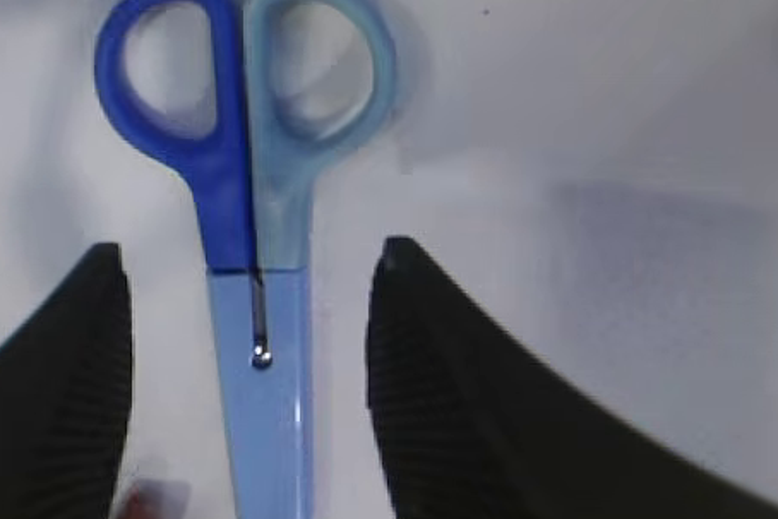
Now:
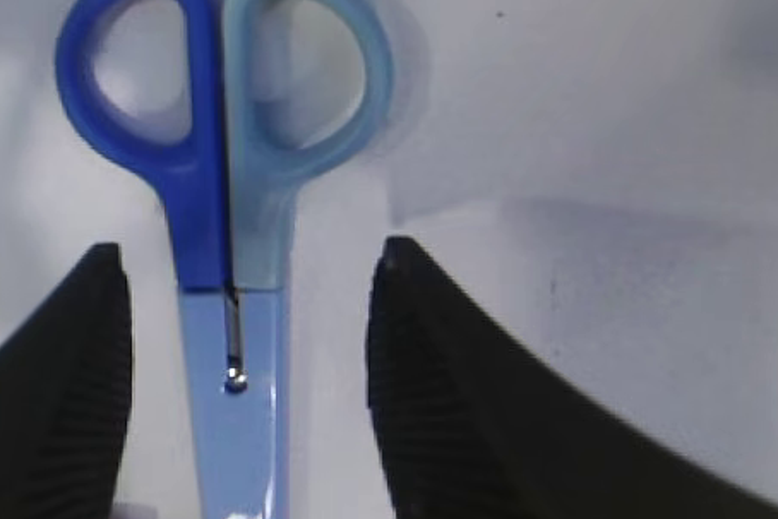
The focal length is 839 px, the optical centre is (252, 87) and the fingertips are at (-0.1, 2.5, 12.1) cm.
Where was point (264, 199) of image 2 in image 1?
[284, 187]
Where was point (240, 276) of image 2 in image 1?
[264, 258]
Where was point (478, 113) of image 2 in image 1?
[479, 104]
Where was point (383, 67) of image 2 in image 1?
[389, 66]
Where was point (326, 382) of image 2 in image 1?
[346, 360]
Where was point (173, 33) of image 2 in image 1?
[199, 37]
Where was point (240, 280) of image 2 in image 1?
[264, 261]
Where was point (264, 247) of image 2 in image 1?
[286, 231]
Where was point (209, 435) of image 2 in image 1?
[238, 411]
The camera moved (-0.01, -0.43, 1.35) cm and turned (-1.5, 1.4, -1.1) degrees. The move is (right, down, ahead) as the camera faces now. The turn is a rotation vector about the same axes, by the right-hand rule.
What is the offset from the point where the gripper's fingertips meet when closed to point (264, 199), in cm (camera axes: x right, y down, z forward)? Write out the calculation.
Match in image 1: (284, 187)
Lens distortion: small
Without the rotation = (284, 187) rotated by (1.5, -1.4, 1.1) degrees = (262, 165)
Shift in y = 165 - 199 = -34 px
Pixels from centre = 165 - 87 = 78 px
Depth = (focal length * move down - pixels from centre * move ahead) / shift = (839 * (-0.43) - 78 * 1.35) / (-34) = (-360.77 - 105.3) / (-34) = -466.07 / (-34) = 13.7 cm
Right of the camera = (x - centre x) * depth / focal length = (264 - 252) * 13.7 / 839 = 0.2 cm
Down from the camera = (y - centre y) * depth / focal length = (199 - 87) * 13.7 / 839 = 1.8 cm
From the fingertips = (right, down, depth) - fingertips = (0.2, 1.8, 13.7) - (-0.1, 2.5, 12.1) = (0.3, -0.7, 1.6) cm
Between the fingers? no
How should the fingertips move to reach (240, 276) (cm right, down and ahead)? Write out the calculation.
Match in image 1: (264, 258)
Lens distortion: small
Without the rotation = (264, 258) rotated by (1.5, -1.4, 1.1) degrees = (240, 235)
Shift in y = 235 - 276 = -41 px
Pixels from centre = 235 - 87 = 148 px
Depth = (focal length * move down - pixels from centre * move ahead) / shift = (839 * (-0.43) - 148 * 1.35) / (-41) = (-360.77 - 199.8) / (-41) = -560.57 / (-41) = 13.7 cm
Right of the camera = (x - centre x) * depth / focal length = (240 - 252) * 13.7 / 839 = -0.2 cm
Down from the camera = (y - centre y) * depth / focal length = (276 - 87) * 13.7 / 839 = 3.1 cm
From the fingertips = (right, down, depth) - fingertips = (-0.2, 3.1, 13.7) - (-0.1, 2.5, 12.1) = (-0.1, 0.6, 1.6) cm
Between the fingers? maybe
